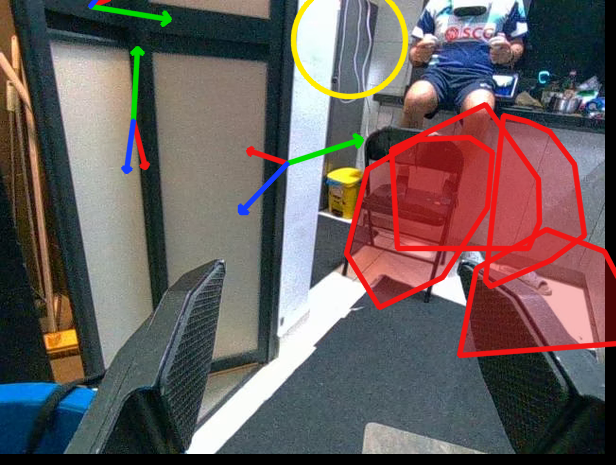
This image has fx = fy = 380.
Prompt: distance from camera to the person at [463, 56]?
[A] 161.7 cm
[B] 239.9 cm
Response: A

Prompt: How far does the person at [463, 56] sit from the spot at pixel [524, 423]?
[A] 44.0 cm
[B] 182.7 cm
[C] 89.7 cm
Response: B

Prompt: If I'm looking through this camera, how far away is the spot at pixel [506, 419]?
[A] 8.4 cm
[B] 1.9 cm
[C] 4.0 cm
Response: A

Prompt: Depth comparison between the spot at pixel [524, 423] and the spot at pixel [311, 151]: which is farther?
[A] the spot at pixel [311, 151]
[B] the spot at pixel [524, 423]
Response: A

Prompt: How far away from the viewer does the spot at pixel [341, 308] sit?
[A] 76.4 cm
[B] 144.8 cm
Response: B

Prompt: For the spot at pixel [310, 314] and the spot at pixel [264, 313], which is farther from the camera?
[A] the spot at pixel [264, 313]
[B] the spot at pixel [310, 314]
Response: B

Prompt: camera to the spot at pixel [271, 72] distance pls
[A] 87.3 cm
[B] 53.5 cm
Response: A

